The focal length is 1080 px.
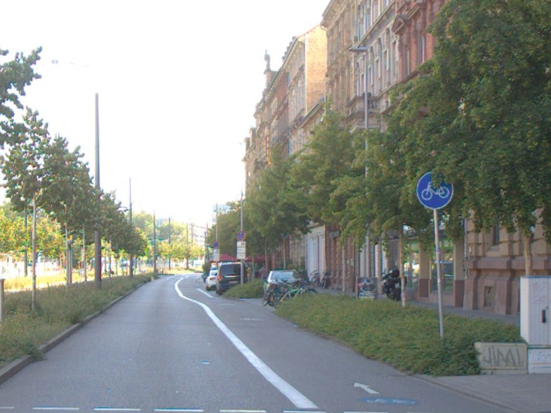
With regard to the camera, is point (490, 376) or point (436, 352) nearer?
point (490, 376)

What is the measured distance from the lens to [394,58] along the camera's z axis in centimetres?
5283

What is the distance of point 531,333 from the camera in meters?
17.4

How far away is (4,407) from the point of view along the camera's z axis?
1188 cm

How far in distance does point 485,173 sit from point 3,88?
819 cm

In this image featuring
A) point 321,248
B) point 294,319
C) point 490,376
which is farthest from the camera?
point 321,248

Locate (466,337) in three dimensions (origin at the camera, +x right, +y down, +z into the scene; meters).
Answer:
(3.08, 2.03, 17.68)

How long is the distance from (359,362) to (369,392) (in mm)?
5180

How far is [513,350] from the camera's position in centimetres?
1732

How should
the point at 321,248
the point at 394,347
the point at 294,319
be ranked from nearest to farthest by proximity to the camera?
1. the point at 394,347
2. the point at 294,319
3. the point at 321,248

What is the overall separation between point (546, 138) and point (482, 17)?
240 cm

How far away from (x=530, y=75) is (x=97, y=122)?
119 ft

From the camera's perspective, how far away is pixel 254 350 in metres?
21.8

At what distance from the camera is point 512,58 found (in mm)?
18800

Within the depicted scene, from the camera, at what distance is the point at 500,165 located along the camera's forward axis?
697 inches

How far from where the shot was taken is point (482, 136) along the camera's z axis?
18.9m

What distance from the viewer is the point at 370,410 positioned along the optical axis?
1246 centimetres

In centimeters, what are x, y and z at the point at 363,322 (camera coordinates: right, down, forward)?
(207, 262, 2564)

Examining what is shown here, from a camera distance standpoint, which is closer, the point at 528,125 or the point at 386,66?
the point at 528,125

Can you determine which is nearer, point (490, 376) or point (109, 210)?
point (490, 376)

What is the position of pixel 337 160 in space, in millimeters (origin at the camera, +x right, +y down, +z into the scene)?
(2188, -1552, 39199)

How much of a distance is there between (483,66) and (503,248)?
16291 millimetres

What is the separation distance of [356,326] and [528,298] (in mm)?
8268
